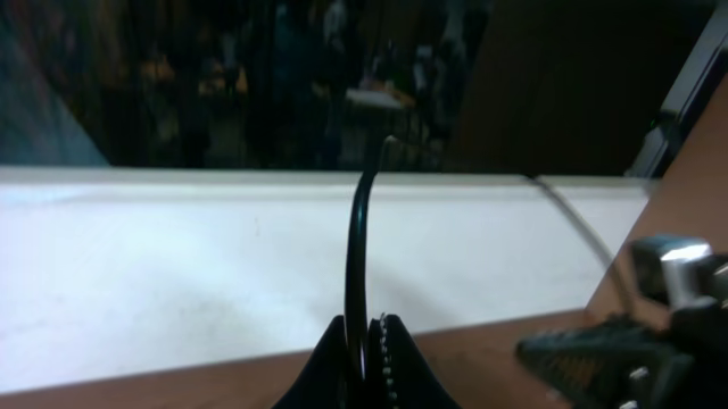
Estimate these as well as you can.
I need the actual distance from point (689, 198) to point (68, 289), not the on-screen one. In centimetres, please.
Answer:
118
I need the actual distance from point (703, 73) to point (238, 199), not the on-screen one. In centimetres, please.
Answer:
95
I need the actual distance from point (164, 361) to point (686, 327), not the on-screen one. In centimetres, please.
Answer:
73
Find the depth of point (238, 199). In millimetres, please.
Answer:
546
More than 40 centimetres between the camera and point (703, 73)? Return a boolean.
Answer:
True
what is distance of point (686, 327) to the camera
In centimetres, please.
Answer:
22
